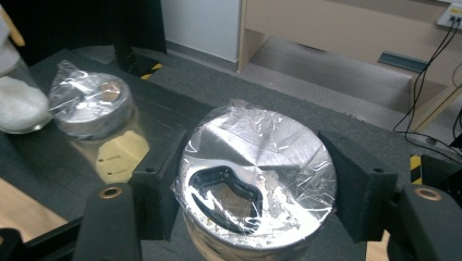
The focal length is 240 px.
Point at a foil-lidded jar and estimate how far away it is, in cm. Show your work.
Pixel: (256, 179)
Edge pixels: (174, 179), (336, 179)
Apparent size = 336 - 174 = 162 px
Physical size ≈ 5.5 cm
Distance from the camera = focal length * physical size / apparent size = 240 * 5.5 / 162 = 8.1 cm
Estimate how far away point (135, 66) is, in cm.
172.5
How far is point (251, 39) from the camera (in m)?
1.846
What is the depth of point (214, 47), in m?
1.835
